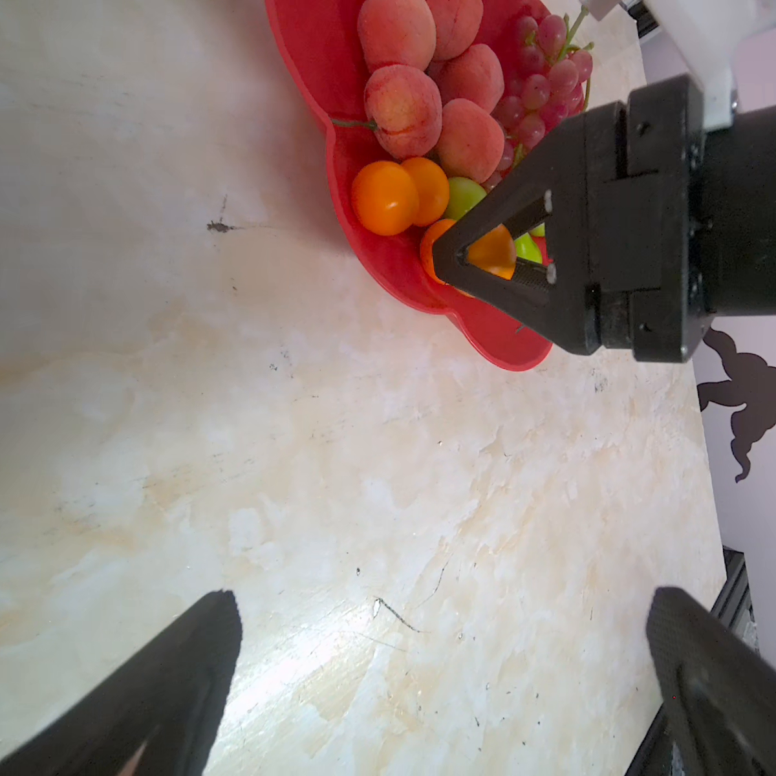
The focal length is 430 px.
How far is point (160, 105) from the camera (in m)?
0.171
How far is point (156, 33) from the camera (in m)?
0.173
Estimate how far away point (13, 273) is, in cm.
13.8
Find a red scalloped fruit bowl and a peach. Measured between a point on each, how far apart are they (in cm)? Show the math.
Red scalloped fruit bowl: at (315, 28), depth ≈ 19.1 cm
Peach: at (397, 33), depth ≈ 21.7 cm
Difference in the image plane ≈ 3.7 cm
Depth difference = 21.7 - 19.1 = 2.6 cm
Straight-line distance = √(difference in the image plane² + depth difference²) = √(3.7² + 2.6²) = 4.5 cm
